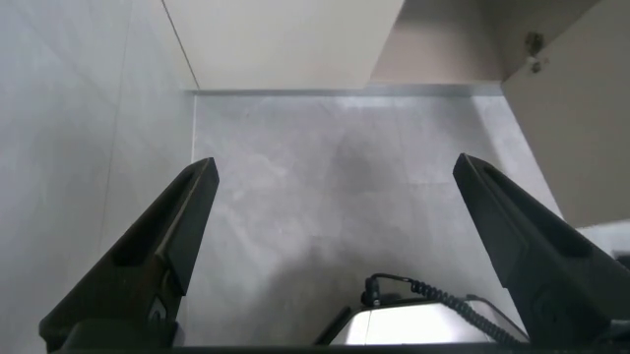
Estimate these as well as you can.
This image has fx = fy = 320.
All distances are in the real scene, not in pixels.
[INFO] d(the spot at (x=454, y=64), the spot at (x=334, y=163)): 0.363 meters
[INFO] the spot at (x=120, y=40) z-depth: 0.434 meters
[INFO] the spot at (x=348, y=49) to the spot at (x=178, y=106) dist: 0.363 meters
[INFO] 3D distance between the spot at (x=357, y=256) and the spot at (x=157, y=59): 0.562 meters
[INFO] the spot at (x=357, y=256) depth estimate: 0.741 meters
